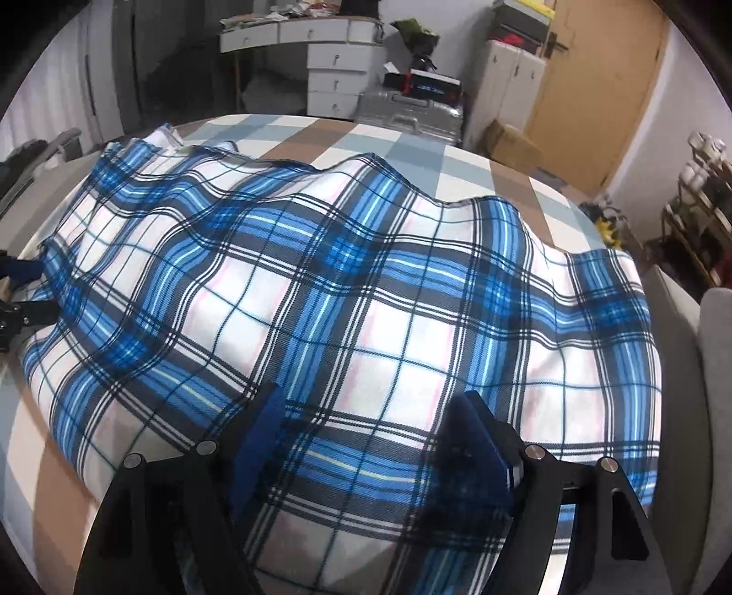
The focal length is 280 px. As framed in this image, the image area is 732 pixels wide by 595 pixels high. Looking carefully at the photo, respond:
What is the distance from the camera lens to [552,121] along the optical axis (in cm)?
122.1

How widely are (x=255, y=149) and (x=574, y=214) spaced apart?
41.2cm

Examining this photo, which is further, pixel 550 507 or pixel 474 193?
pixel 474 193

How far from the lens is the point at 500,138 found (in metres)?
0.86

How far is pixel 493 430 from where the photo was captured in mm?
85

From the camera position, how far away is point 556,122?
1.22m

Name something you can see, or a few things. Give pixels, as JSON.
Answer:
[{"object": "checked bed cover", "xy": [398, 151]}, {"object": "wooden door", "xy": [590, 92]}]

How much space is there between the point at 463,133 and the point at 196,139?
1279 millimetres

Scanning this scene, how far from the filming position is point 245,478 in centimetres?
6.9

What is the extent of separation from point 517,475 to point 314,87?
1.70m

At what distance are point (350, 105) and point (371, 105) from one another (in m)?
0.30

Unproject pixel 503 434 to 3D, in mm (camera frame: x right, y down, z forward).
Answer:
(44, 39, 82)

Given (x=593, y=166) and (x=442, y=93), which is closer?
(x=442, y=93)

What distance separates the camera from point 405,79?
0.92m

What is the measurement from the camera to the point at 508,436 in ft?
0.26

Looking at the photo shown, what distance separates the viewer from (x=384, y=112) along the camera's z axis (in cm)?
98.7

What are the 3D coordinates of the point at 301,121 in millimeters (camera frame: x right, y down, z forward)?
(-99, -275, 317)
